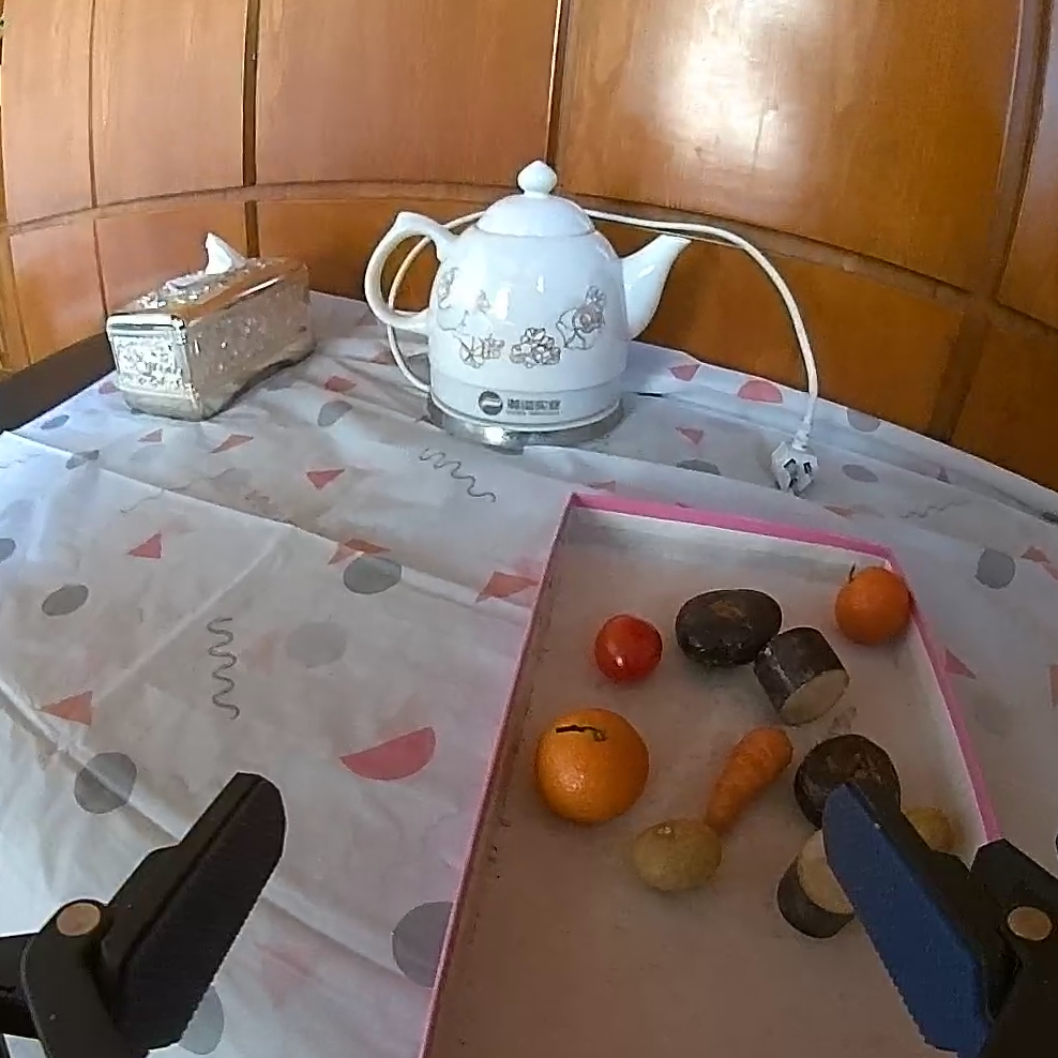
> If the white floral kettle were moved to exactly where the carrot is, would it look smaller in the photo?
no
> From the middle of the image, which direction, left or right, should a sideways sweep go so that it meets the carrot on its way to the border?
right
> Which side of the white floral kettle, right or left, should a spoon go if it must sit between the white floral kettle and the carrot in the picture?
right
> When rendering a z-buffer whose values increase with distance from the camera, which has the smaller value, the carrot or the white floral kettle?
the carrot
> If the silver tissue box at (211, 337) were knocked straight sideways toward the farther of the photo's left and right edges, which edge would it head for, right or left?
right
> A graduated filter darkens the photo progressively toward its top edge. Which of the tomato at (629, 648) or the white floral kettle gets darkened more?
the white floral kettle
